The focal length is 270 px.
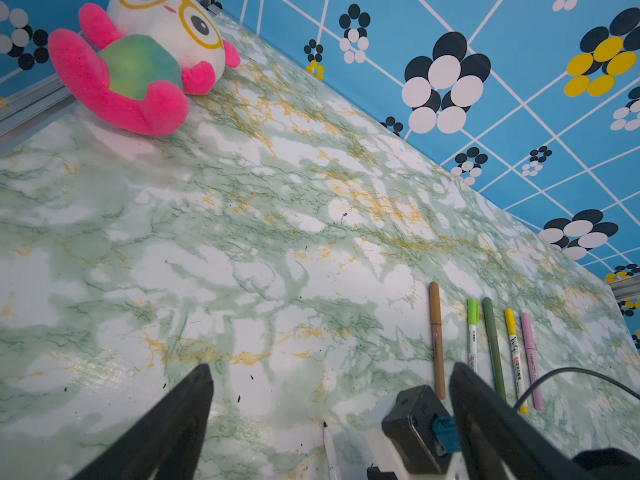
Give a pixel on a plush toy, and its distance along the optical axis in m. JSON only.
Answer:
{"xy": [138, 71], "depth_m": 0.260}

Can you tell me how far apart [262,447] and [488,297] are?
0.383 m

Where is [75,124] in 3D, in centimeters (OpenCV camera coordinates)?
(-24.7, -11.0, 27.6)

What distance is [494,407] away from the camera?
0.223ft

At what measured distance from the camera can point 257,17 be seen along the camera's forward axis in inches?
19.13

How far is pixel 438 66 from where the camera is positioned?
1.533 feet

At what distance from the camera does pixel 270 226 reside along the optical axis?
1.069ft

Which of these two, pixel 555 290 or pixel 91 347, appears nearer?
pixel 91 347

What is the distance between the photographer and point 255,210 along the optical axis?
0.326 m

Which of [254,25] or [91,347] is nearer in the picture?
[91,347]

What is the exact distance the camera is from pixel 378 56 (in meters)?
0.480

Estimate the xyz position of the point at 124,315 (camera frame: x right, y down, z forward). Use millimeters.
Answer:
(-161, 58, 233)

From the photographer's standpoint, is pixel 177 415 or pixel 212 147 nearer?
pixel 177 415

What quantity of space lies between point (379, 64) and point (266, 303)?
0.457 m

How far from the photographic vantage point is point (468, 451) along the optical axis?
0.080 m

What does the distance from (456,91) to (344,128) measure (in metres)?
0.230

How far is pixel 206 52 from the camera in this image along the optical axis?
0.310 metres

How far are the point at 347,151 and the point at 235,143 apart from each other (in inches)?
7.37
